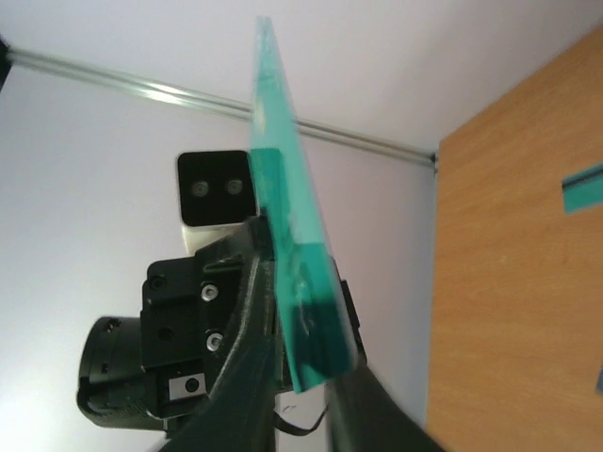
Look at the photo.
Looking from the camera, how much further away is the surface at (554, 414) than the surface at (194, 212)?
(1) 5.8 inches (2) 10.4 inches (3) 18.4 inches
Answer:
2
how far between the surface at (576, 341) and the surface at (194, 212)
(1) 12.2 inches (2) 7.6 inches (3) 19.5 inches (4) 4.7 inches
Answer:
3
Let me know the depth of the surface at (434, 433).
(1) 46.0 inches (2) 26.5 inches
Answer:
2
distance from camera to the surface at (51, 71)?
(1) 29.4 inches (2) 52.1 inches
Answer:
1
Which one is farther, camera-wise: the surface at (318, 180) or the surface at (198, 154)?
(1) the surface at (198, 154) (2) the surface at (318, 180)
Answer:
2
